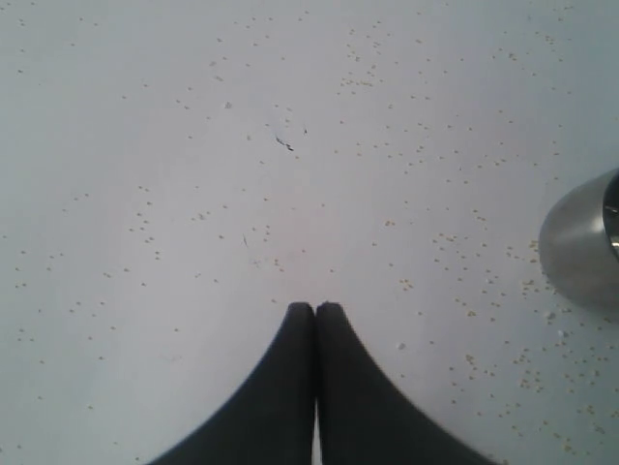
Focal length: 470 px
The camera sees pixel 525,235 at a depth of 30cm.
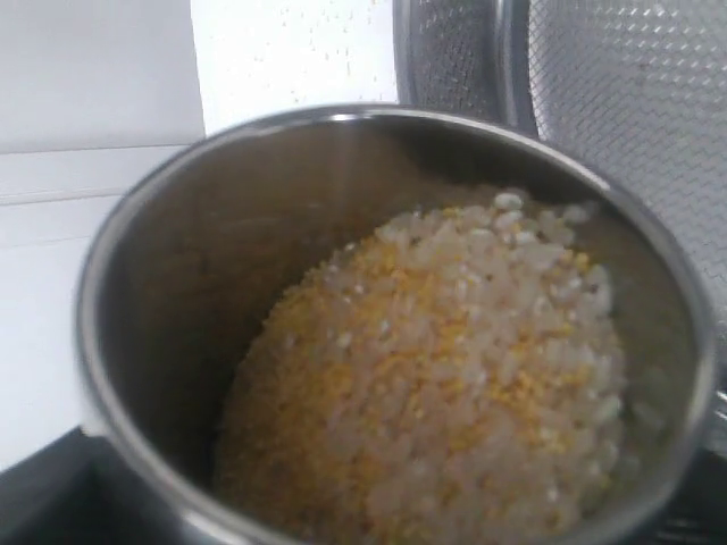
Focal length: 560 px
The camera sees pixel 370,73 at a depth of 26cm.
